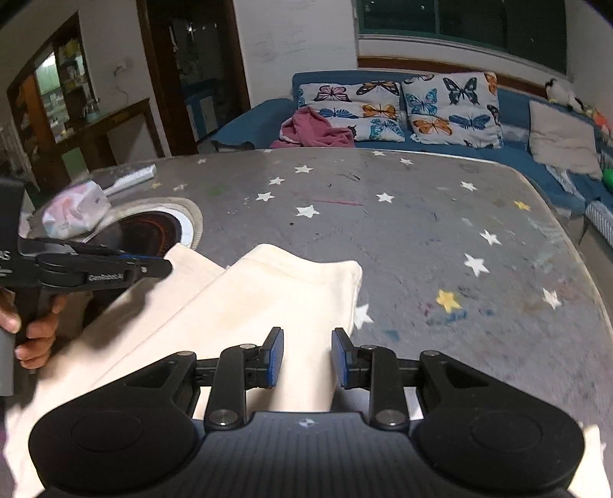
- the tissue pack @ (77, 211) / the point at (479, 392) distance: 523 millimeters
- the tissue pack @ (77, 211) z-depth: 348 millimeters
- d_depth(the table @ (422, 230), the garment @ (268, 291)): 59 millimeters
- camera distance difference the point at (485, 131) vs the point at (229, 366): 1202 millimeters
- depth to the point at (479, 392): 60 millimeters
